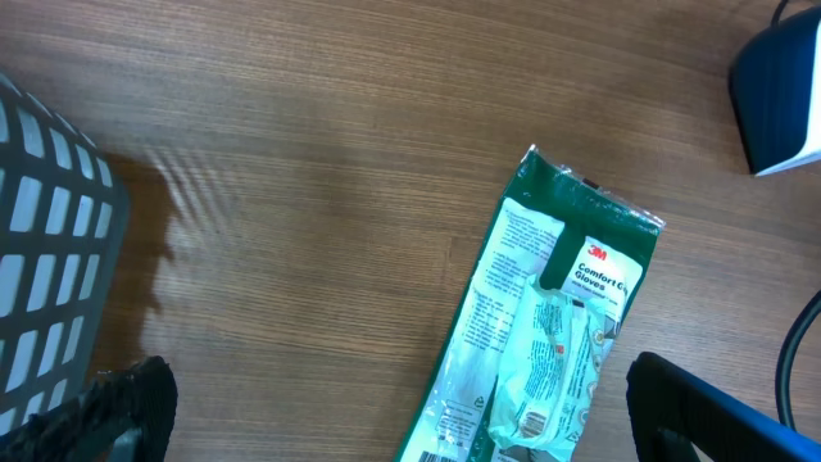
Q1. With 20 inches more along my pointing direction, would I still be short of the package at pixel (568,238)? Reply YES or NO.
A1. NO

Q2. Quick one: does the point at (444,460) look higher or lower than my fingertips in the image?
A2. lower

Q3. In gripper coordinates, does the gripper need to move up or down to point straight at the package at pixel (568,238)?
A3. down

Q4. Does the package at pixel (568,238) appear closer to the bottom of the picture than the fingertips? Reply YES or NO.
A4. NO

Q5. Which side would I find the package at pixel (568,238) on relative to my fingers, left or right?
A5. right

